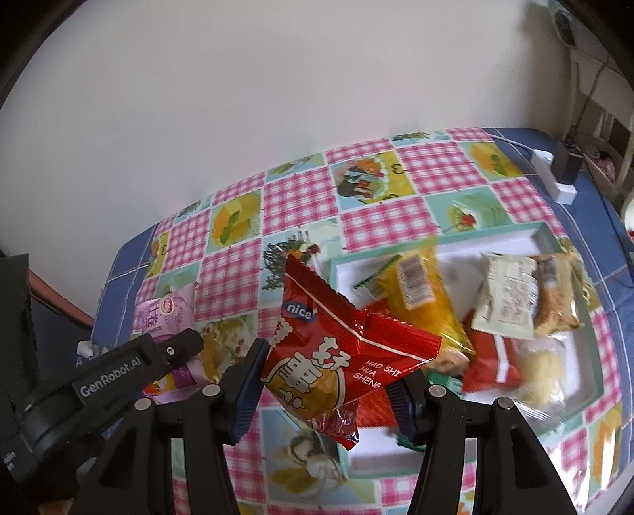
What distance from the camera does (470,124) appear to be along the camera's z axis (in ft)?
1.20

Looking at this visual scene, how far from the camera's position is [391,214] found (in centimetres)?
32.0

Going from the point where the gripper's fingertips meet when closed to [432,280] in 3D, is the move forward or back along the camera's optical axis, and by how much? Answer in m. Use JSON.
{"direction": "forward", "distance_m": 0.054}

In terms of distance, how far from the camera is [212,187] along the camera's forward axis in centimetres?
47.8

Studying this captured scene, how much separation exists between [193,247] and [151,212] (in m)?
0.24

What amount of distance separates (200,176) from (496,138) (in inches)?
24.99

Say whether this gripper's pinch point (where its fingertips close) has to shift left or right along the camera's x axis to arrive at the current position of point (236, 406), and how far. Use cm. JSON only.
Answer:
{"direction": "left", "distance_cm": 2.9}

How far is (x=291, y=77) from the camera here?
11.93 inches

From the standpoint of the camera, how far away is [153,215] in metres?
0.52

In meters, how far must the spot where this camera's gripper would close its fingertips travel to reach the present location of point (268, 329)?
0.17

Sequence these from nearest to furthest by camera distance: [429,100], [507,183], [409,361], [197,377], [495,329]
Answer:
1. [409,361]
2. [197,377]
3. [495,329]
4. [507,183]
5. [429,100]

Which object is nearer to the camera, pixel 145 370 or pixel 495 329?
pixel 145 370

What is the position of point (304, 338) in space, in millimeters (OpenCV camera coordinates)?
(-6, 21, 83)

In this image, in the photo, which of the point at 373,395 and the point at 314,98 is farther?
the point at 314,98

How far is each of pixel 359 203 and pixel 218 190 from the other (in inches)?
13.00

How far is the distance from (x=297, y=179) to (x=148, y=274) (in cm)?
38.3

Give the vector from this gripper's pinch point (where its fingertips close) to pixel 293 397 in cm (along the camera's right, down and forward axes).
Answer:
(-1.1, 0.7, -4.7)

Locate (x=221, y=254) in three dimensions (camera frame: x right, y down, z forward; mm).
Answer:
(-168, -42, 387)

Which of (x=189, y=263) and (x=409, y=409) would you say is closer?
(x=409, y=409)

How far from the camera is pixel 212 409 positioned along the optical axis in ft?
0.21

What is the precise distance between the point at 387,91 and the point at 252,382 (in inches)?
18.41

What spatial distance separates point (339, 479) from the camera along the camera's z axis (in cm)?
18.1

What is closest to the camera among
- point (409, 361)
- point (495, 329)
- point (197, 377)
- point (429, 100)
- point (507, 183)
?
point (409, 361)

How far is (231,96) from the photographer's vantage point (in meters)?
0.32

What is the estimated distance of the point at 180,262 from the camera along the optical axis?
16.45 inches

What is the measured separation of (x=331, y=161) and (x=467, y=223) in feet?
0.85

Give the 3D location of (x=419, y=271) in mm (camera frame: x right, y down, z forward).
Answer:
(79, -6, 186)
